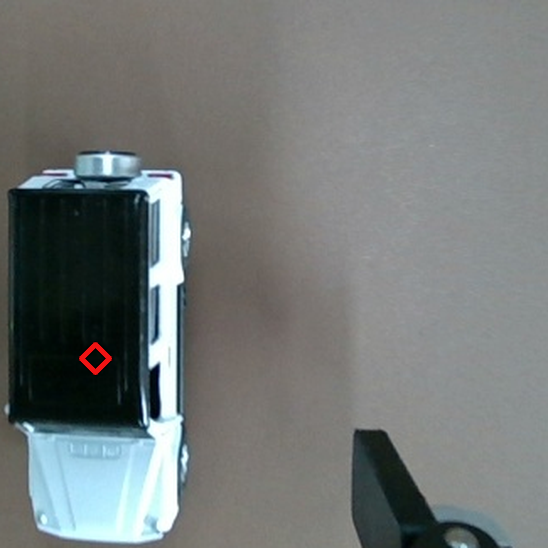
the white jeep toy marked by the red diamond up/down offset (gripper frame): Up 0.013 metres.
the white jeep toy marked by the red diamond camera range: 0.191 metres.
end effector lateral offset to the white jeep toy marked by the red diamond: Left 0.021 metres.
